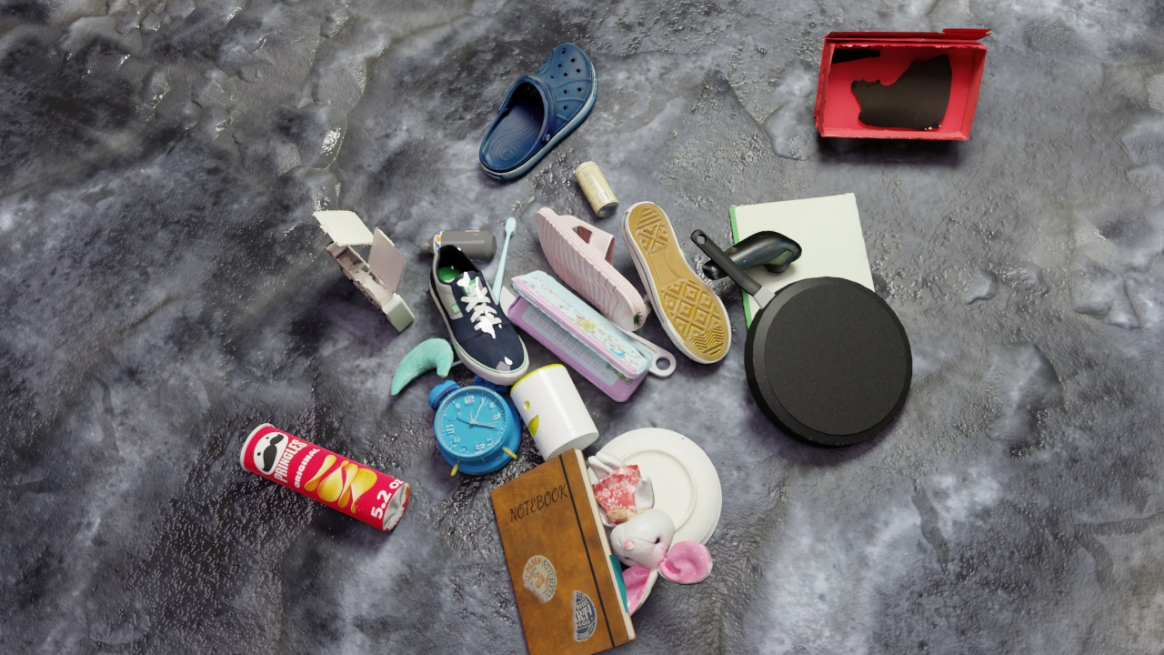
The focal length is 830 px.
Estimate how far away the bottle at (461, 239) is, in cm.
123.0
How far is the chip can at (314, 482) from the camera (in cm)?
111.5
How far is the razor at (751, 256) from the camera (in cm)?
113.8
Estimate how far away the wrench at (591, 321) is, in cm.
117.8
